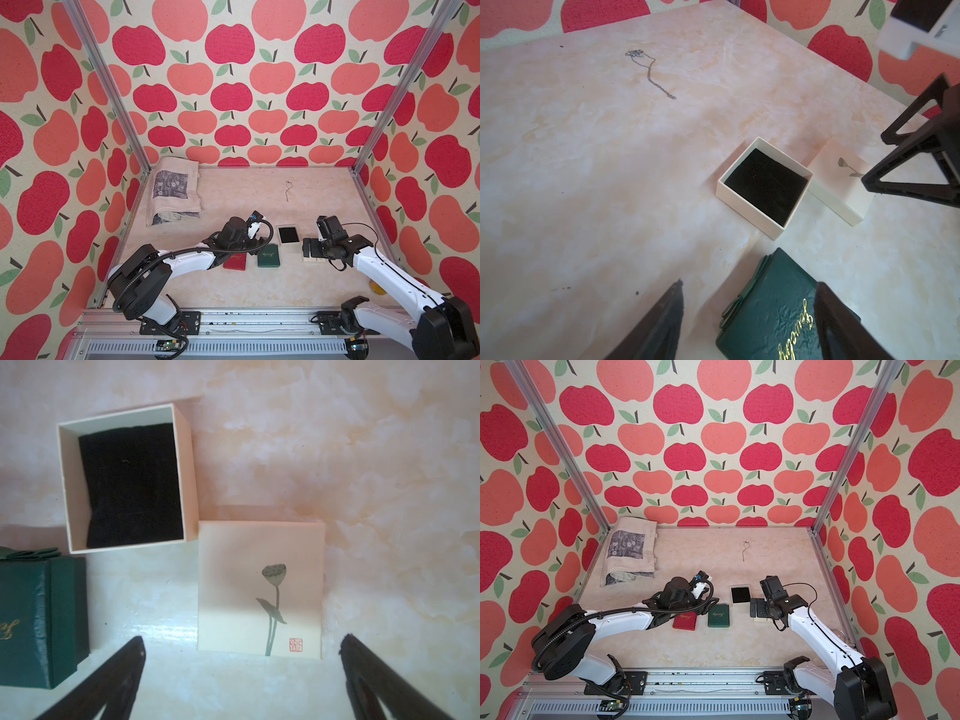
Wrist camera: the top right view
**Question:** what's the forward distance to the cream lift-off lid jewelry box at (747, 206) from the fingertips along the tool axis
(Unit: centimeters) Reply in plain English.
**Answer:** In the gripper's forward direction, the gap from the tips to the cream lift-off lid jewelry box at (747, 206) measures 11.5 cm.

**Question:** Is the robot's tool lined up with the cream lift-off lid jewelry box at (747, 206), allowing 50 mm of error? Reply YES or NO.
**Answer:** YES

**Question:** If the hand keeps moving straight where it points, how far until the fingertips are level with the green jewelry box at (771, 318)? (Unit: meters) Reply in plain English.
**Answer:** Depth-wise, along the approach, the green jewelry box at (771, 318) lies in front of the fingers by 0.029 m.

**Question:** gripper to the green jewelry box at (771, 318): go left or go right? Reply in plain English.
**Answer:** The green jewelry box at (771, 318) is positioned to the gripper's right.

